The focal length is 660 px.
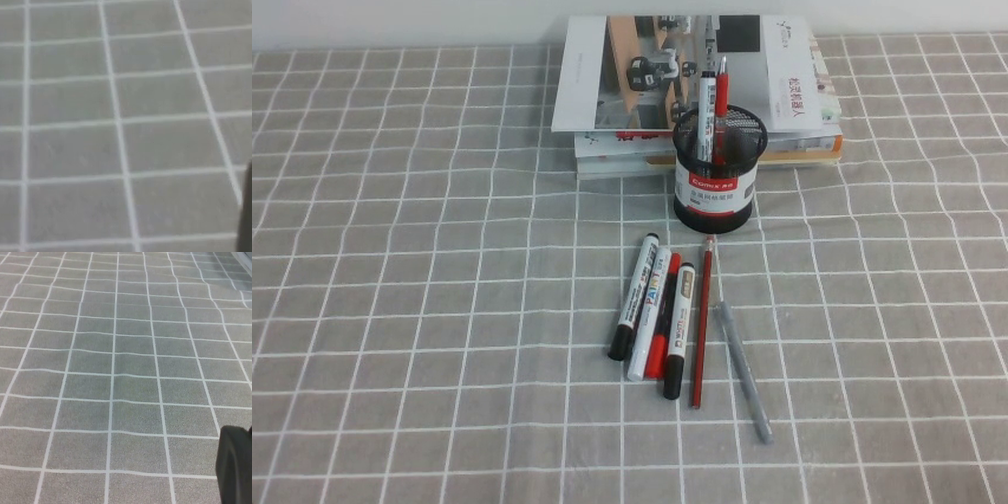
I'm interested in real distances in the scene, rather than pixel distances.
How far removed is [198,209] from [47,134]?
85mm

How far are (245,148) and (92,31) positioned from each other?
0.129 m

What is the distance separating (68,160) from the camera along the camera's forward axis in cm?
32.4

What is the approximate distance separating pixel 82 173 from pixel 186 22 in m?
0.141

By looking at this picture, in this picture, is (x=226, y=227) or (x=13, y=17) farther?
(x=13, y=17)

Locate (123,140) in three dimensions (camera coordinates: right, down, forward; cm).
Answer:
(-0.1, 0.7, 33.5)

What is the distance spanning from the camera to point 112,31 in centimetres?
40.8

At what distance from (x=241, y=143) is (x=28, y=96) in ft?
0.374

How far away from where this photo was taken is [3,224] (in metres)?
0.293

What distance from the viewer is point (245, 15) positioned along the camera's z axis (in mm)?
418

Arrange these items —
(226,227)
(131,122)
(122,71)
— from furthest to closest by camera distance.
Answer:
(122,71) → (131,122) → (226,227)

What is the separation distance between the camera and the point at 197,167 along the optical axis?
0.321 m

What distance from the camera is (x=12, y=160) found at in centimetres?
32.4

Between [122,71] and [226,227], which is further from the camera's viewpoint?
[122,71]

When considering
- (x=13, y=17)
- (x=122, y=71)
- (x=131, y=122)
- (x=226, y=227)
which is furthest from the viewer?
(x=13, y=17)

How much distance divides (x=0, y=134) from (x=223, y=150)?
11.1cm

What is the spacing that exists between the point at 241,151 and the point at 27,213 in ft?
0.353

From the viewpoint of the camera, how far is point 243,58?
386 millimetres

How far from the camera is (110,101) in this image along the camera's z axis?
1.173 feet

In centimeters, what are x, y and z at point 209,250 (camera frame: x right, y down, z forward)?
(3.4, 5.1, 28.6)

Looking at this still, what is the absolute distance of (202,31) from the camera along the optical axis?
0.407 metres

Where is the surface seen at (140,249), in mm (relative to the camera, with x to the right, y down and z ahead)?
(6, 52, 285)
